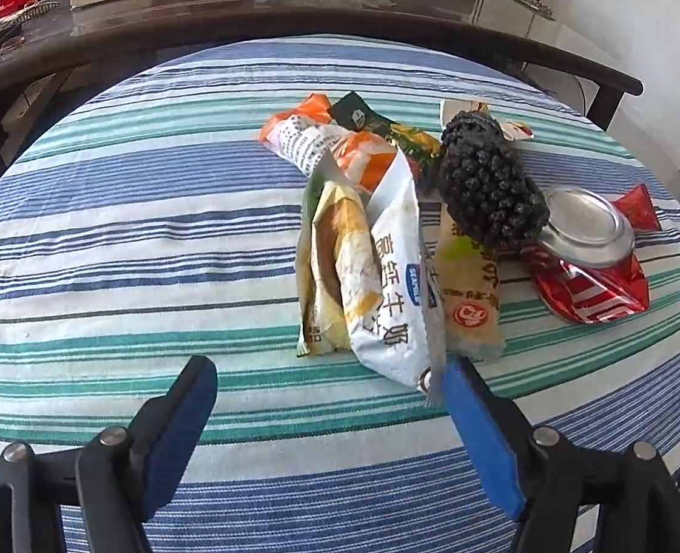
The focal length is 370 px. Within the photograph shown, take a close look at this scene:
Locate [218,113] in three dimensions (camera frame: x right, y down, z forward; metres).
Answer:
(-0.090, -0.119, 0.246)

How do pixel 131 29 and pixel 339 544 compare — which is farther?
pixel 131 29

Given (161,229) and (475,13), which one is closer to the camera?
(161,229)

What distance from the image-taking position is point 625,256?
0.140 meters

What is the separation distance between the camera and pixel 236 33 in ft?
1.122

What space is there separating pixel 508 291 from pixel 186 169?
198 millimetres

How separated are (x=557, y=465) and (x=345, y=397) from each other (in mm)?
90

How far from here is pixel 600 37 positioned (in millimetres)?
1709

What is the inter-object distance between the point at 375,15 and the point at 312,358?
0.419 metres

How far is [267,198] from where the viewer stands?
19.8 cm

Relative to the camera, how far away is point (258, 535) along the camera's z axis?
10.5 cm

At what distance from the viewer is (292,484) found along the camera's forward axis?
0.118m

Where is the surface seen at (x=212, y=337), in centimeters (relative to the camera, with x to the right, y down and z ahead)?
(-5.3, 2.6, 14.7)

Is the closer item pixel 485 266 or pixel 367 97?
pixel 485 266

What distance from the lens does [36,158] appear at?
0.199m

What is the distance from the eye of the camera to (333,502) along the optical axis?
11.5cm

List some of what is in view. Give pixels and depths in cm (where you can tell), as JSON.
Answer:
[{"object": "orange-white bag", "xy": [311, 136], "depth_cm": 18.0}, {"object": "crushed red can", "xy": [590, 264], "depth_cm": 14.4}, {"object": "yellow wrapper", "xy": [341, 264], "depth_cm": 14.1}, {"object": "black foam net", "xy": [486, 186]}, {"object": "striped round table", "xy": [122, 264], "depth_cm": 16.1}, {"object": "white milk wrapper", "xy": [395, 300], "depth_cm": 12.7}]

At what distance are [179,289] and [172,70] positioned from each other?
0.820 ft
